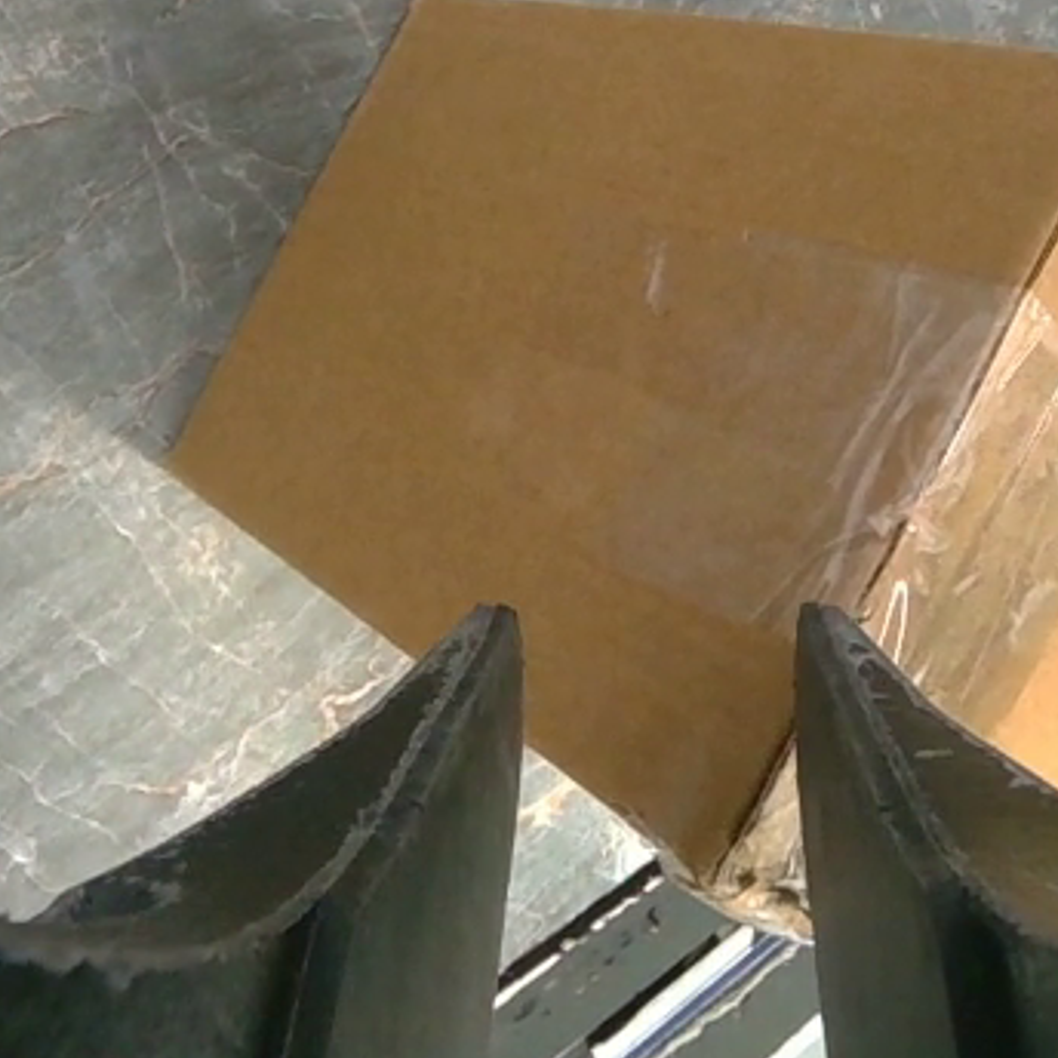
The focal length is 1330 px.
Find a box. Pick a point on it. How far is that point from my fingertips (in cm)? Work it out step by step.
Where the fingertips would meet: at (652, 622), depth ≈ 14.9 cm
Box: at (761, 321), depth ≈ 18.1 cm
Ahead = object depth − fingertip depth = 18.1 − 14.9 = 3.2 cm
Right of the fingertips ≈ 1.4 cm
Down from the fingertips ≈ -3.7 cm
Distance = √(ahead² + right² + down²) = √(3.2² + 1.4² + (-3.7)²) = 5.1 cm
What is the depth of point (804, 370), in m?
0.17
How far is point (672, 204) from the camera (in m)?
0.20
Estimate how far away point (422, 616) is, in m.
0.20
